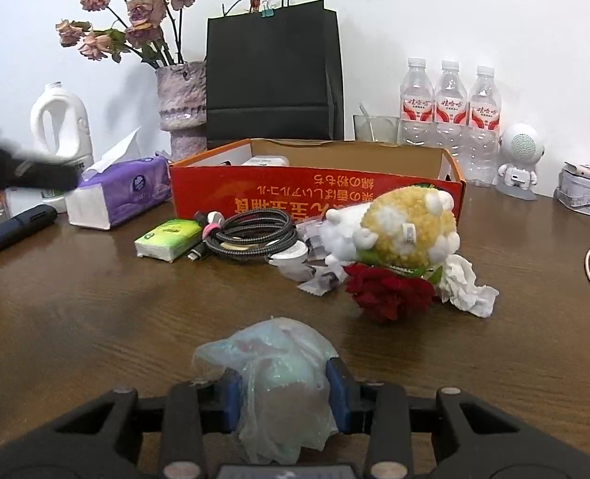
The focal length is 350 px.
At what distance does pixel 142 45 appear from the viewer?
637 millimetres

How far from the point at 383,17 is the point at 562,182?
461mm

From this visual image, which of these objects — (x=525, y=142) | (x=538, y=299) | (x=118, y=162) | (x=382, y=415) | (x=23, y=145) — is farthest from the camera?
(x=23, y=145)

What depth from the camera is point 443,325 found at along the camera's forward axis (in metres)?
0.224

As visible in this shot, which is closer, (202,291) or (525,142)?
(202,291)

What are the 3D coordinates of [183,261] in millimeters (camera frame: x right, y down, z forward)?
(-107, 20, 325)

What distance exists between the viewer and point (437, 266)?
0.702 feet

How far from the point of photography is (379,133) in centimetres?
64.4

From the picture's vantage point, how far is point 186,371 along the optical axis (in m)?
0.191

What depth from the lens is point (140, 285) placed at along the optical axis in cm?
28.6

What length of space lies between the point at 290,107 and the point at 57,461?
623 millimetres

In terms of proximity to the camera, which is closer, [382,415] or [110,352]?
[382,415]

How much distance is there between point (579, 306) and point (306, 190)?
0.942 ft

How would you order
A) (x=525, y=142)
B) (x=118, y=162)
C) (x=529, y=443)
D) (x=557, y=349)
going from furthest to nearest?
(x=525, y=142) > (x=118, y=162) > (x=557, y=349) > (x=529, y=443)

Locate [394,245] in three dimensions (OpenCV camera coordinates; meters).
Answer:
(0.060, 0.003, 0.209)

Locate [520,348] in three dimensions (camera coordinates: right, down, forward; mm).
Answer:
(154, 68, 194)

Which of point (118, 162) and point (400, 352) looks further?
point (118, 162)

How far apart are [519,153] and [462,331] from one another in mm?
459

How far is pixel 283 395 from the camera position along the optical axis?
110mm

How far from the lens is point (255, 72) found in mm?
602

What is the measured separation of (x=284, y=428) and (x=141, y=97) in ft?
3.196

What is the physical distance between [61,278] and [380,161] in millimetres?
464

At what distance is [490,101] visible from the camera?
1.711ft
